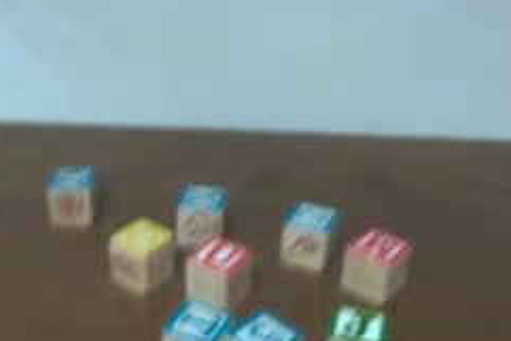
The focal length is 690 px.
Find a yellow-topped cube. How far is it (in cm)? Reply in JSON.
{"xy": [141, 244], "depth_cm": 42.7}
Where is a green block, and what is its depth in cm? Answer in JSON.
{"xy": [357, 322], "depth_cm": 36.6}
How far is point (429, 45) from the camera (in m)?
0.585
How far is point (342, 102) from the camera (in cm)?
61.8
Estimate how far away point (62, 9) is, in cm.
59.4
